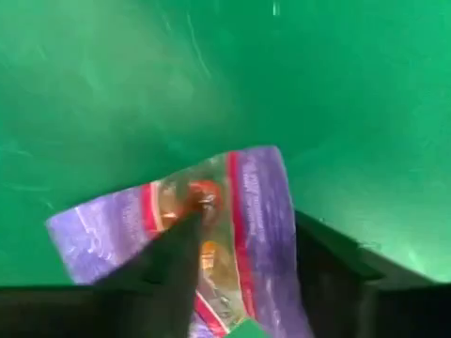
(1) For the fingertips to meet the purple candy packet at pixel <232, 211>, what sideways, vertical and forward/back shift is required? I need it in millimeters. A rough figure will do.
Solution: 6 millimeters left, 9 millimeters up and 9 millimeters back
